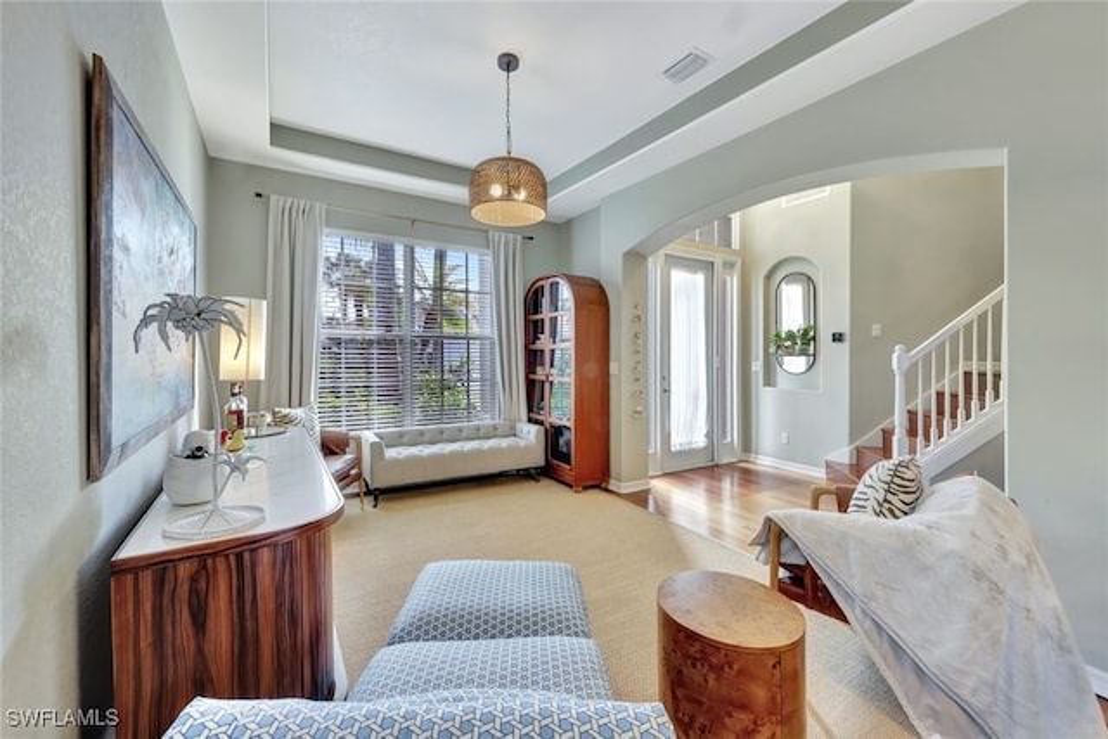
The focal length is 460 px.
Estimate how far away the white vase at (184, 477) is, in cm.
152.5
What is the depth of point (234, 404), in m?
2.795
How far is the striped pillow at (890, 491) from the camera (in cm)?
193.1
